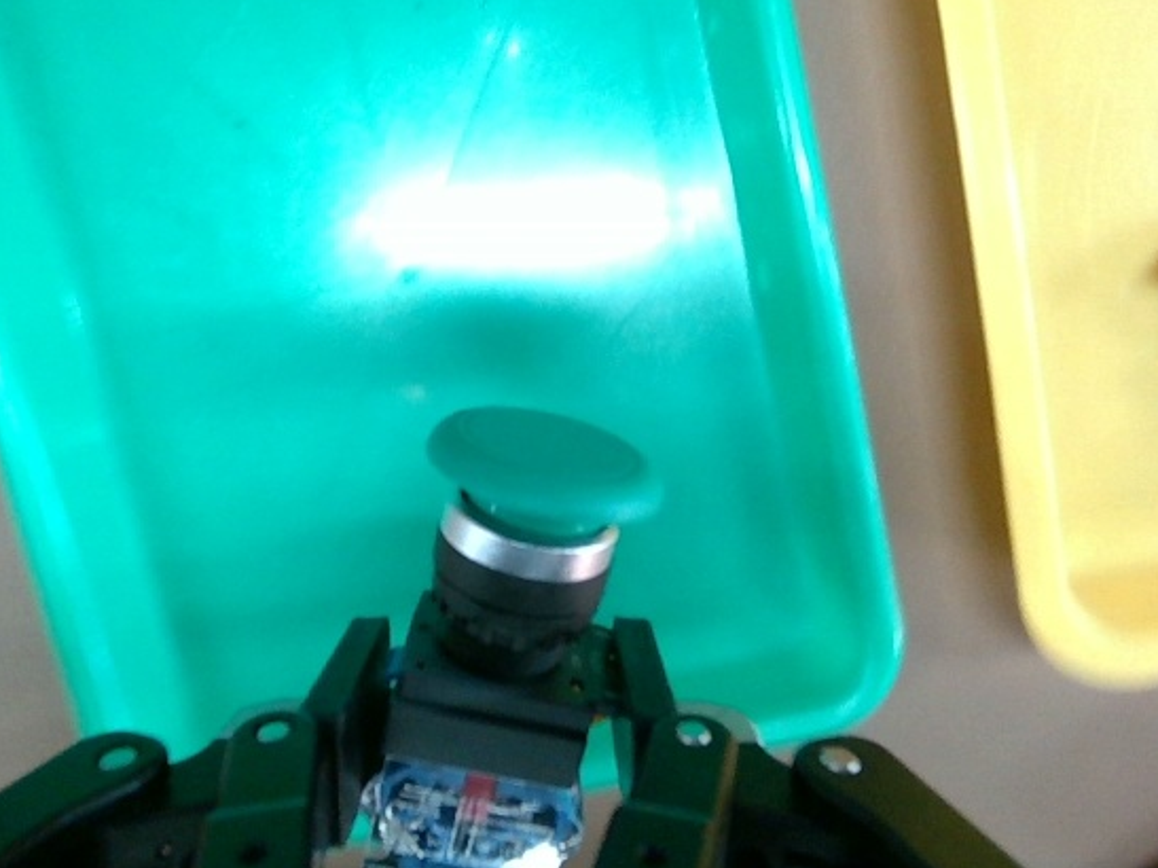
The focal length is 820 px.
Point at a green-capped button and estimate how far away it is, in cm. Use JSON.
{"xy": [557, 477], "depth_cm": 14.4}
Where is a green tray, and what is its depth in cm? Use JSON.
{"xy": [303, 155], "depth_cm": 25.2}
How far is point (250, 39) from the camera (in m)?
0.248
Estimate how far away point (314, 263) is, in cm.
25.6
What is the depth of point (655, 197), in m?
0.257
